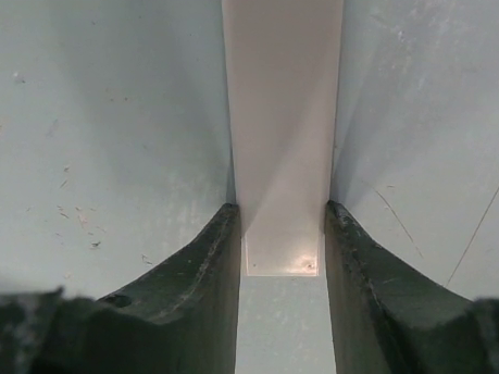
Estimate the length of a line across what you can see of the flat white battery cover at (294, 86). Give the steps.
Physical size ≈ 2.9 cm
Opposite edges: (227, 86), (337, 86)
Apparent size = 337 - 227 = 110 px
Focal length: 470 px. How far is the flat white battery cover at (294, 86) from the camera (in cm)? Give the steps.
Distance from the camera = focal length × physical size / apparent size = 470 × 2.9 / 110 = 12.4 cm
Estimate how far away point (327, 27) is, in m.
0.114
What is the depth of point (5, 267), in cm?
16.6
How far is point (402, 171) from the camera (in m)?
0.141
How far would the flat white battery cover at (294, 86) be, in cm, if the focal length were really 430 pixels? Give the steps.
Distance from the camera = focal length × physical size / apparent size = 430 × 2.9 / 110 = 11.3 cm
